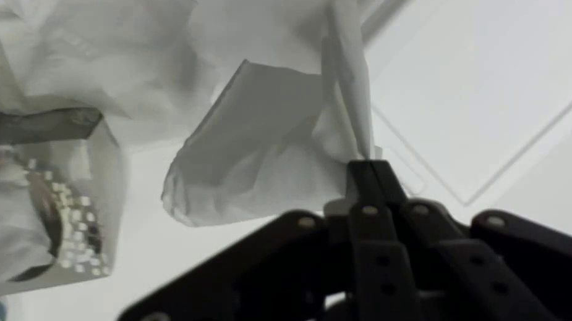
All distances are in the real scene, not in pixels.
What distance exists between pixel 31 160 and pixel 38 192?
0.022 m

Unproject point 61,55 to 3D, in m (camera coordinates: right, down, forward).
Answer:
(-0.165, -0.078, 0.331)

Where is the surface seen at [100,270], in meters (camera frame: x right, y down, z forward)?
(-0.130, 0.077, 0.321)

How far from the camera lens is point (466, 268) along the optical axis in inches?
3.78

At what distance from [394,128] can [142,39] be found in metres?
0.206

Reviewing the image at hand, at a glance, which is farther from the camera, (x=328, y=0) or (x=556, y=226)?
(x=556, y=226)

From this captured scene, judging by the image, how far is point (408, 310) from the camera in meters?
0.082

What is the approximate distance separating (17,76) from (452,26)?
0.319 metres

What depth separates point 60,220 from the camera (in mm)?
304

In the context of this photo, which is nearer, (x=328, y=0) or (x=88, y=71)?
(x=88, y=71)

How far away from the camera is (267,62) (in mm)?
430

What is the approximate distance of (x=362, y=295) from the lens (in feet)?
0.287

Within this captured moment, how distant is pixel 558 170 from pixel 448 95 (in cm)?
32.5

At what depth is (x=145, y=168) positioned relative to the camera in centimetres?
44.4

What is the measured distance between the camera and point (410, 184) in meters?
0.377

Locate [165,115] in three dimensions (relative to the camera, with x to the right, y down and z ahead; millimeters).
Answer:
(-105, -40, 393)

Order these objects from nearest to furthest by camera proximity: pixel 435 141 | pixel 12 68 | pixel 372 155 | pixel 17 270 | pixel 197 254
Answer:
1. pixel 372 155
2. pixel 17 270
3. pixel 12 68
4. pixel 435 141
5. pixel 197 254

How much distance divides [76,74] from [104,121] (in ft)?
0.132

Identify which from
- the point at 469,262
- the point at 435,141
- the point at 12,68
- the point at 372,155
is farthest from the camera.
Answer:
the point at 435,141

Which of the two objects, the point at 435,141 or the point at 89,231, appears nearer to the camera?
the point at 89,231

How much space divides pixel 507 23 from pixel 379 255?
314 millimetres

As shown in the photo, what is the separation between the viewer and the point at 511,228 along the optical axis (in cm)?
11.8

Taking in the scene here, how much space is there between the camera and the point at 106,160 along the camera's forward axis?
0.340 m
